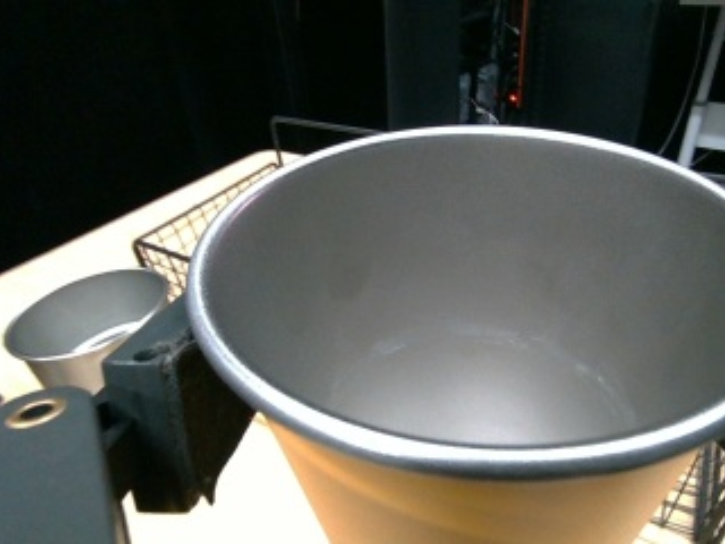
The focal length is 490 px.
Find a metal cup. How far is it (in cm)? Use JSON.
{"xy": [73, 327], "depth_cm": 28.4}
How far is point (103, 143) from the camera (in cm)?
100.6
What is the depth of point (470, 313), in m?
0.125
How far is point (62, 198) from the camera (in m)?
0.960
